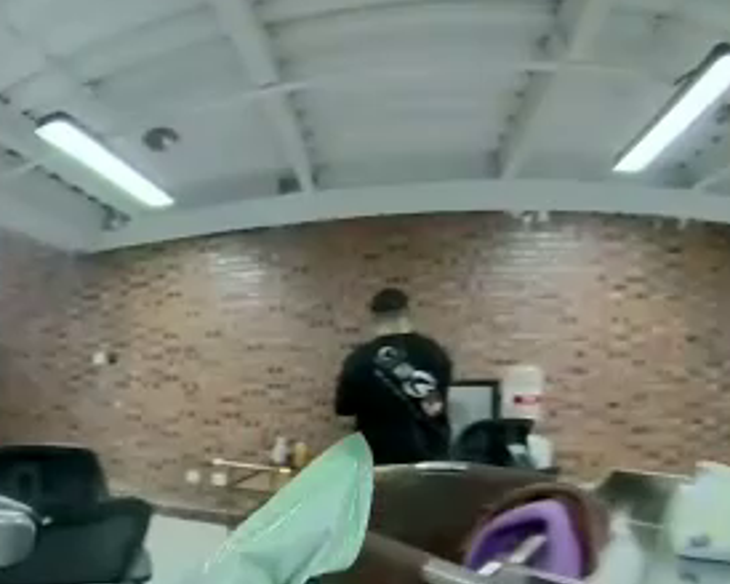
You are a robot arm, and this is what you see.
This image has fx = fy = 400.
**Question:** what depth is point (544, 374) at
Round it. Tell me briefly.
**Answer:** About 3.7 m.

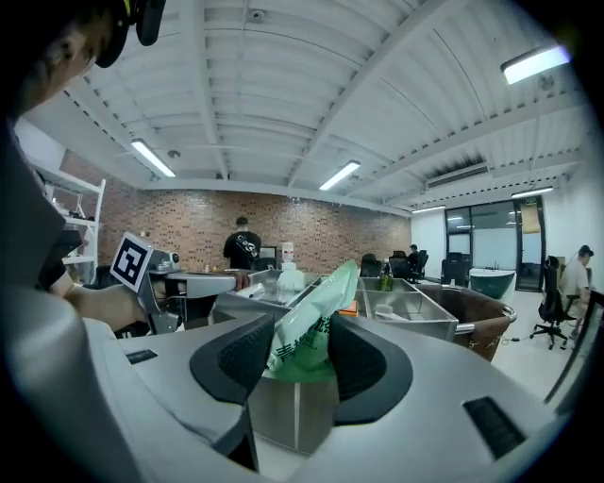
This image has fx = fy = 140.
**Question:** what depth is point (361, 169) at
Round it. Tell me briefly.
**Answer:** About 3.3 m.

